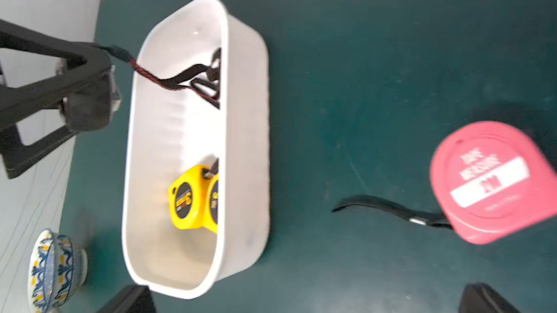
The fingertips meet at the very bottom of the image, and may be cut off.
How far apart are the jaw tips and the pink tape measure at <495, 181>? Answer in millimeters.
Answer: about 140 mm
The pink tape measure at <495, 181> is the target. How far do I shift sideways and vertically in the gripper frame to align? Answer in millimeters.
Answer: 106 mm to the right and 22 mm down
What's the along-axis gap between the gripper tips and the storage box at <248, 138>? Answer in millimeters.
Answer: about 195 mm
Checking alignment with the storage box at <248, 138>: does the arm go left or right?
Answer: left
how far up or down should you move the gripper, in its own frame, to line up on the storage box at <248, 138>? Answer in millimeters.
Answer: 56 mm down
